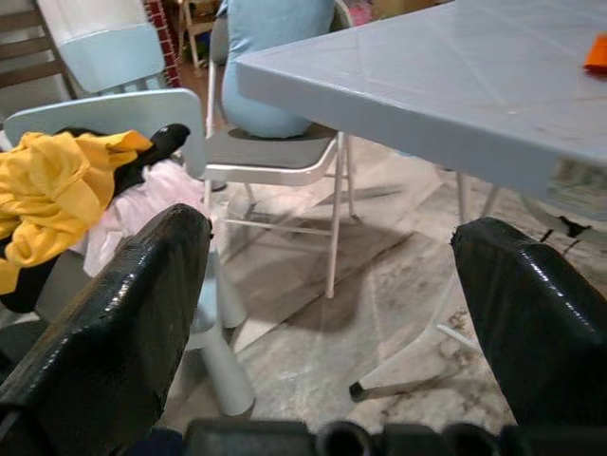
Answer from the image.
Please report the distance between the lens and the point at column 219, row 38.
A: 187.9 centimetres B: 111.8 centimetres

B

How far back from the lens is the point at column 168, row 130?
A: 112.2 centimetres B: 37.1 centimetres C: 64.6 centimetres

C

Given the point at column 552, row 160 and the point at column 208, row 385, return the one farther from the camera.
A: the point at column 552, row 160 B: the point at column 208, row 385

B

